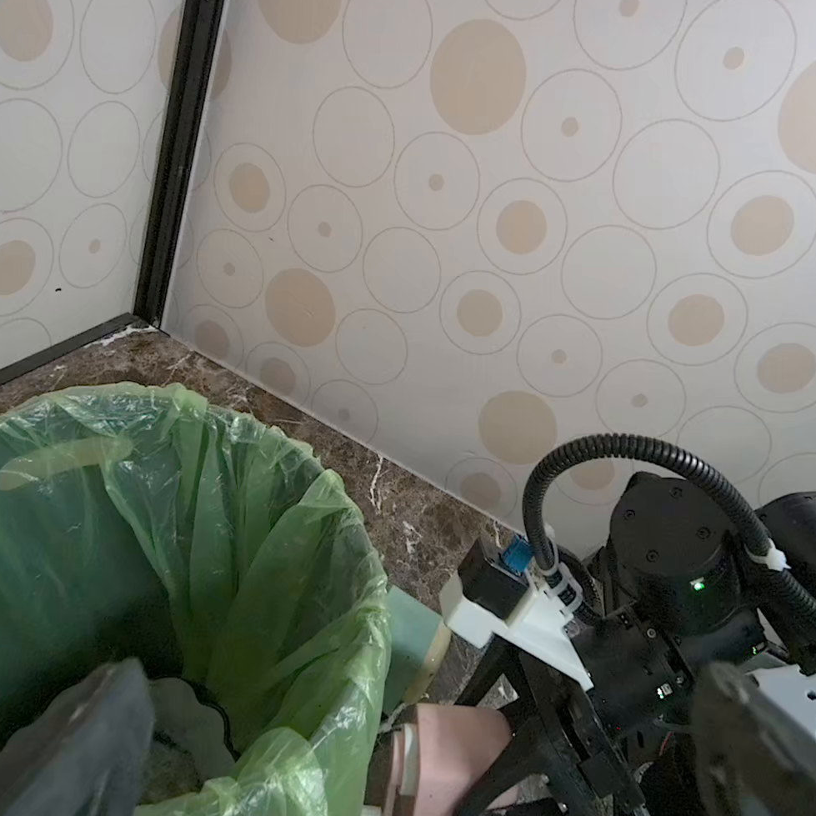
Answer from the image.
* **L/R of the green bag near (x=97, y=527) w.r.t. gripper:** Left
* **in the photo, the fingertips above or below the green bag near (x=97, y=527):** Below
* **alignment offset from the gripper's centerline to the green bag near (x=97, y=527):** 0.17 m to the left, 0.12 m down
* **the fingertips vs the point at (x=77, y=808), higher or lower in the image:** Higher
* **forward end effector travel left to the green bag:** 0.18 m
